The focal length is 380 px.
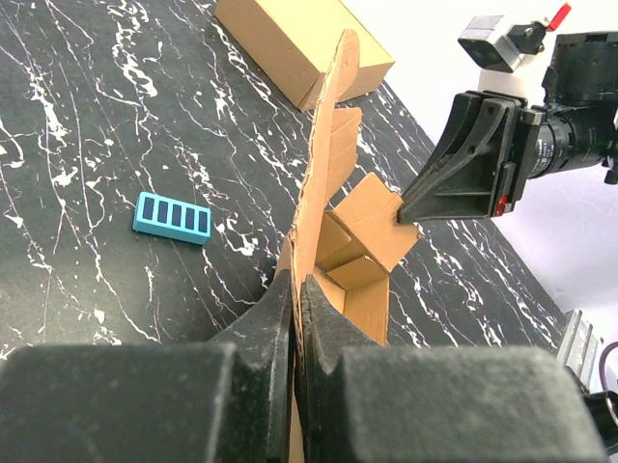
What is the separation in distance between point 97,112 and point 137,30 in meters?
0.151

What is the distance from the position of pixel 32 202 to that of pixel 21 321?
86 millimetres

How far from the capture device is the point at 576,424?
29 mm

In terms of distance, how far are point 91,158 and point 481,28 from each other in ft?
1.062

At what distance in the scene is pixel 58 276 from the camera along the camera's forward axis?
241 mm

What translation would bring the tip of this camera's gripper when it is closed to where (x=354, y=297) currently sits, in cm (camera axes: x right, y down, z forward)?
(5.1, 4.0, 20.3)

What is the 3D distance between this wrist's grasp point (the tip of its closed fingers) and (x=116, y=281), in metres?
0.169

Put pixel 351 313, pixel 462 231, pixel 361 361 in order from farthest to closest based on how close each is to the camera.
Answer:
pixel 462 231, pixel 351 313, pixel 361 361

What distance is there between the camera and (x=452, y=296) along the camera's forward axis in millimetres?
487

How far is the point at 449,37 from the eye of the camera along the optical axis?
727mm

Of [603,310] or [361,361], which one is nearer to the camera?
[361,361]

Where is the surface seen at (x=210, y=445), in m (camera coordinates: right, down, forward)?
(-0.008, 0.018, 0.032)

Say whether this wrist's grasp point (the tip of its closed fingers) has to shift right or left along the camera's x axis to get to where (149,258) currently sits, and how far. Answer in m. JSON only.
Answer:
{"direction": "left", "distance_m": 0.113}

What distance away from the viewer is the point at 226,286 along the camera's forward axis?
12.10 inches

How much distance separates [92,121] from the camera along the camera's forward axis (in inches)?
12.55

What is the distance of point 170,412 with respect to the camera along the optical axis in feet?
0.098

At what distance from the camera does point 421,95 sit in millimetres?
781

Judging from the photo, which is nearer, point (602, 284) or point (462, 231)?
point (462, 231)

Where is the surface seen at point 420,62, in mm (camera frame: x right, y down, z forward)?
(243, -353, 771)

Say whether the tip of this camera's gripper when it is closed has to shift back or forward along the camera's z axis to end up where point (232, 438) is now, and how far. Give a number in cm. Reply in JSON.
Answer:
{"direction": "back", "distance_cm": 10.8}

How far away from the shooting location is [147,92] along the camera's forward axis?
14.73 inches

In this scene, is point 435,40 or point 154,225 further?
point 435,40

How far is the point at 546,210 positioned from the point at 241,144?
577 millimetres

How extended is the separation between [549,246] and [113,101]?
0.732 metres

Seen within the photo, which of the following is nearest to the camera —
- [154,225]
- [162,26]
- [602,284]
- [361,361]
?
[361,361]

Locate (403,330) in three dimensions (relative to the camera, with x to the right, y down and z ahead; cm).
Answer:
(10.7, 10.2, 40.0)

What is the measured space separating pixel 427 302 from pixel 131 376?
45.5 cm
